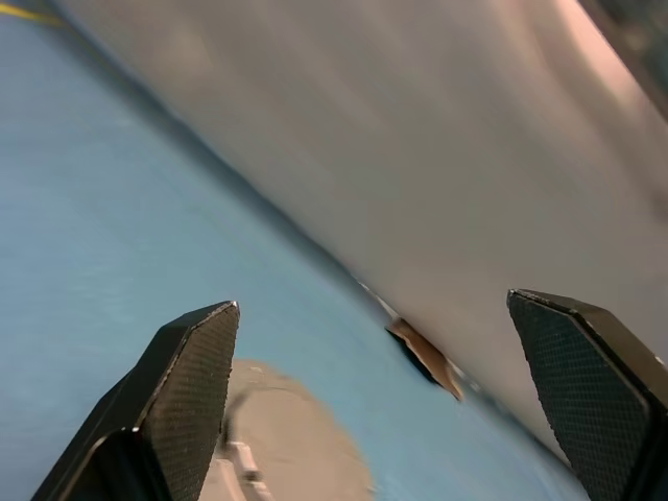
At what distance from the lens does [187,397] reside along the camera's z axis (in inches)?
2.85

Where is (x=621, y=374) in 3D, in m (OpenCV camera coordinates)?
(0.044, 0.018, 0.063)

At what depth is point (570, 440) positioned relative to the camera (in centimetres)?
7.9

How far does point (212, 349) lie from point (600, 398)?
73 mm

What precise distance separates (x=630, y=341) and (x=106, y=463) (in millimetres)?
86

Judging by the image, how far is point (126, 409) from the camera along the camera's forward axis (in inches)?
2.41

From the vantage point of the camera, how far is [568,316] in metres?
0.078

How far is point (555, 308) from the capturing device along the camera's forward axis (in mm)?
84

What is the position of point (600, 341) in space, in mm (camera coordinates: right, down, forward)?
(45, 14, 69)

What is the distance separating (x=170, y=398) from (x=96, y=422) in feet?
0.035

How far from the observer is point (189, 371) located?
0.074 m

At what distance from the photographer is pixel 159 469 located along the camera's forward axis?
0.205 ft

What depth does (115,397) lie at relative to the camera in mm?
64

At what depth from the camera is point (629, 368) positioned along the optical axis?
6.3 cm

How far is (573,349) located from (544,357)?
0.52 inches

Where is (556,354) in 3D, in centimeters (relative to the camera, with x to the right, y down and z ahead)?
(4.4, 1.9, 8.2)
